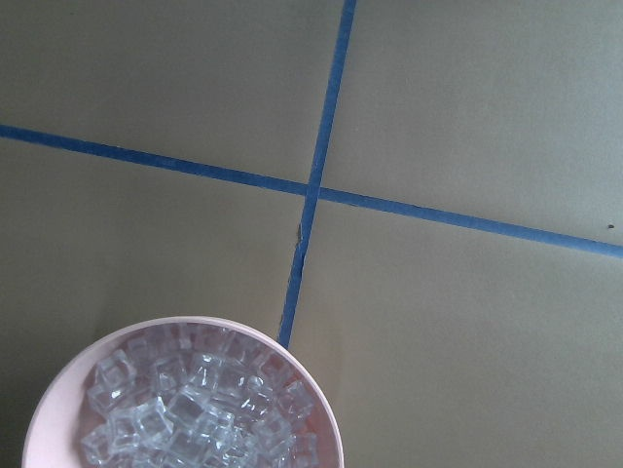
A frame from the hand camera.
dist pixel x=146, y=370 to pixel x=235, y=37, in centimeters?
26.9 cm
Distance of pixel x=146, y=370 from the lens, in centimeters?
31.9 cm
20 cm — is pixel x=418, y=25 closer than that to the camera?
No
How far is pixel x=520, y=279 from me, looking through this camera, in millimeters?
388 mm
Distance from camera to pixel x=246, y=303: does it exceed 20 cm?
Yes
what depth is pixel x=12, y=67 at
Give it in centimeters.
36.4 cm
